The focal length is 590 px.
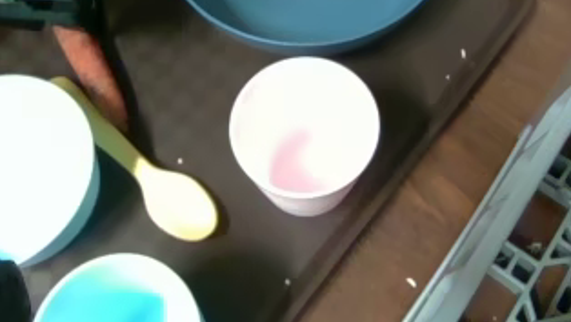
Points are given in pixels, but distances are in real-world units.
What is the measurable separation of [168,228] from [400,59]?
191 mm

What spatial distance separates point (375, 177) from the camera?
1.237 ft

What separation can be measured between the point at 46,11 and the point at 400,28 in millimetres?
233

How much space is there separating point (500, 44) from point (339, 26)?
4.49 inches

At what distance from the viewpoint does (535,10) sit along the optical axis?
413 mm

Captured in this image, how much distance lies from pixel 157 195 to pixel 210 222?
0.038 meters

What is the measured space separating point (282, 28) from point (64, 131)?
0.161 meters

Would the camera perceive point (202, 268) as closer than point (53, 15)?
No

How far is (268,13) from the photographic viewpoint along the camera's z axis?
0.419 metres

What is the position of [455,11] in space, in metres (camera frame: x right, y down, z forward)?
(0.124, -0.108, 0.415)

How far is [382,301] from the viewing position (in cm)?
35.5

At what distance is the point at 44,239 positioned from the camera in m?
0.365

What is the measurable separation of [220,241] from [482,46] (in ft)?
0.728

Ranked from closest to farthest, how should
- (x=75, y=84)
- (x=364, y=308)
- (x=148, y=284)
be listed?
(x=148, y=284) < (x=364, y=308) < (x=75, y=84)

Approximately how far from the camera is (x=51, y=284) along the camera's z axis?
0.367 metres

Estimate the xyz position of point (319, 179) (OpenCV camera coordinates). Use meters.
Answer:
(0.022, 0.011, 0.375)

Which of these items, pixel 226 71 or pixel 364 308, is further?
pixel 226 71

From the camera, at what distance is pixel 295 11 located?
1.372 feet

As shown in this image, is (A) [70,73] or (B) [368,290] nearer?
(B) [368,290]

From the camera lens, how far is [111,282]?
11.60 inches

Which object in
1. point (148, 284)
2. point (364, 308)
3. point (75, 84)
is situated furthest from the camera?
point (75, 84)

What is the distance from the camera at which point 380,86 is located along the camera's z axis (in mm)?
399

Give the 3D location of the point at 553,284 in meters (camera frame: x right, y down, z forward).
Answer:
(0.154, 0.070, 0.342)
